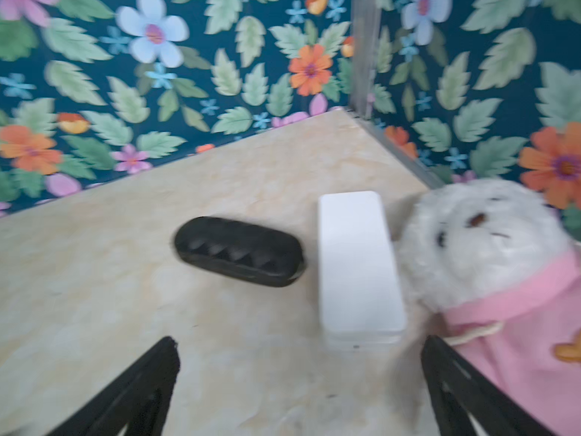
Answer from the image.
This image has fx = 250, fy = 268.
<question>Should you shift left or right to be lined up with the black oblong case at <238, 250>?
[A] right [B] left</question>
<answer>[B]</answer>
<question>How much more forward travel do the fingers need to be level with the white box at <357, 264>?
[A] 3 centimetres [B] 2 centimetres [C] 6 centimetres [D] 12 centimetres</question>
<answer>[D]</answer>
<question>is the white box at <357, 264> more right than the gripper fingers
[A] Yes [B] No</question>
<answer>[A]</answer>
<question>Tell me whether the pink shirt at <533, 354> is left or right of the end effector.
[A] right [B] left</question>
<answer>[A]</answer>
<question>Which one, up or down in the camera frame, makes the tool point straight at the pink shirt at <533, 354>?
[A] up [B] down</question>
<answer>[B]</answer>
<question>How far forward, along the gripper's axis, is the pink shirt at <533, 354> from the tips of the jaws?
[A] 9 centimetres [B] 2 centimetres [C] 4 centimetres</question>
<answer>[C]</answer>
